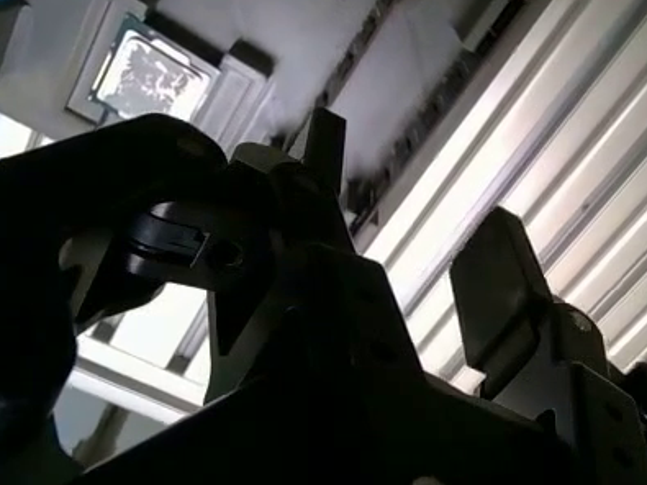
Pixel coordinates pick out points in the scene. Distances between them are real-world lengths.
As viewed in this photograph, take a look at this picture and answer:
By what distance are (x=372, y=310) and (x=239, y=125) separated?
172mm

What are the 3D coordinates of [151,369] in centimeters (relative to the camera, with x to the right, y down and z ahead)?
(-8.5, 6.3, 33.7)

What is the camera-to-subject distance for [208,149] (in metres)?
0.111

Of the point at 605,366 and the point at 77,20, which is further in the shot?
the point at 77,20

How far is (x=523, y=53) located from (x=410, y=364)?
191mm

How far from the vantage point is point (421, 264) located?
11.45 inches

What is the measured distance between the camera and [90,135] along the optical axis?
10.1cm

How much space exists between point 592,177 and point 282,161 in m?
0.183

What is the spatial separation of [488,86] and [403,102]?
33 millimetres

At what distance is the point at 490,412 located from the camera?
87 mm

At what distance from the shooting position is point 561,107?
0.811ft

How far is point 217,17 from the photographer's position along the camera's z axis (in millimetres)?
234

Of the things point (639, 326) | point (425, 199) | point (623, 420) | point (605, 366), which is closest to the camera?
point (623, 420)

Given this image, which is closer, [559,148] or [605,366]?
[605,366]

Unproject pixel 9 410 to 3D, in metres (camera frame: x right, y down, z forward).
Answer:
(-0.030, 0.016, 0.066)

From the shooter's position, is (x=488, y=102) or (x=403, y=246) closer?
(x=488, y=102)

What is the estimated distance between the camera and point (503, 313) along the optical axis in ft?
0.423

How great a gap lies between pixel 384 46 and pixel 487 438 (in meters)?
0.181

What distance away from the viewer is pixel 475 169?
264 mm

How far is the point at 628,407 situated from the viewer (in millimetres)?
91

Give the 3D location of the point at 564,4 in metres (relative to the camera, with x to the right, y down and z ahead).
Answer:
(0.089, -0.088, 0.227)

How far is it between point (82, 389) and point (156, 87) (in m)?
0.180

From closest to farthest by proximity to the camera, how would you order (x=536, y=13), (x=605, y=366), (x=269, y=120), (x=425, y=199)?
(x=605, y=366)
(x=536, y=13)
(x=269, y=120)
(x=425, y=199)
